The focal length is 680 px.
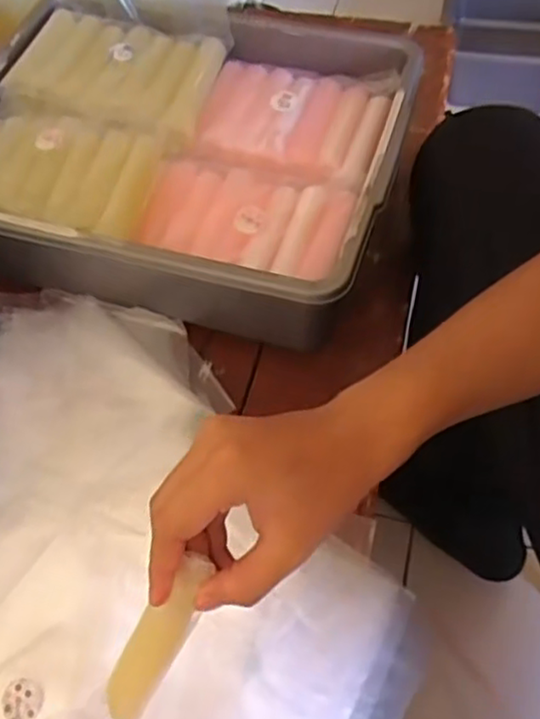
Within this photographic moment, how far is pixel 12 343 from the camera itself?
585 millimetres

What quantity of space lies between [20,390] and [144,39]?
0.35 meters

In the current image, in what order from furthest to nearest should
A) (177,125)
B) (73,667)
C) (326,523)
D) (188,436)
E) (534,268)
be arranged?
(177,125)
(188,436)
(73,667)
(534,268)
(326,523)

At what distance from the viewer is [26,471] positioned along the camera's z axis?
53.4 centimetres

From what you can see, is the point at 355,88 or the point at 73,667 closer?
the point at 73,667

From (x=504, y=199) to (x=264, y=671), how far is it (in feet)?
1.33

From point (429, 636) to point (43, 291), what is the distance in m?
0.54

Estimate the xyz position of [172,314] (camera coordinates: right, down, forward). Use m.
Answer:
(-0.085, -0.039, 0.599)

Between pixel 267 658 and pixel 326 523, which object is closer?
pixel 326 523

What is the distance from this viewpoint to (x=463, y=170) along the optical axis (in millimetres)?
552

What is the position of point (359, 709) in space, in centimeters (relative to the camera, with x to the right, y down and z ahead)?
(5.7, 22.3, 44.6)

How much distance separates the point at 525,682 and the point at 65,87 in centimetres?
74.8

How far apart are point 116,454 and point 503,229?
374mm

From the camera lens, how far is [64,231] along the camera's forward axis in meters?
0.51

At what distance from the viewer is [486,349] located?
38.0cm

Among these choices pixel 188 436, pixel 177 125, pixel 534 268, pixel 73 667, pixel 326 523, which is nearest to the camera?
pixel 326 523

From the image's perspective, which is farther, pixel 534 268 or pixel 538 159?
pixel 538 159

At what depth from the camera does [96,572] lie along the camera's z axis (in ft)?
1.59

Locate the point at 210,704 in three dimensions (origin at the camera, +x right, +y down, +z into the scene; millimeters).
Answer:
(-37, 213, 434)

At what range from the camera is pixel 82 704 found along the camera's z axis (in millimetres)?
439

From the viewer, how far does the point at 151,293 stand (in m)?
0.59

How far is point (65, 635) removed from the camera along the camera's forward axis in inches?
18.34

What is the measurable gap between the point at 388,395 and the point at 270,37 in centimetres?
43.8
